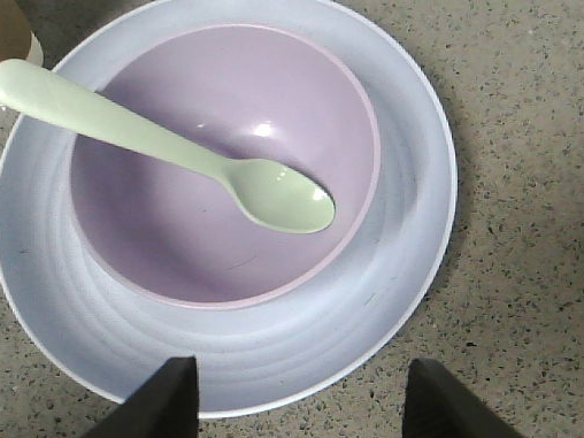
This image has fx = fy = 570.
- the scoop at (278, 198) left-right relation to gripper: Left
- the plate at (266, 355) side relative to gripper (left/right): Left
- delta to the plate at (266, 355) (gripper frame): 0.017 m to the left, then 0.057 m down, then 0.113 m forward
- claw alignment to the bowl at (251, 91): 0.026 m to the left, then 0.047 m up
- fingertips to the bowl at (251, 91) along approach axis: 0.196 m
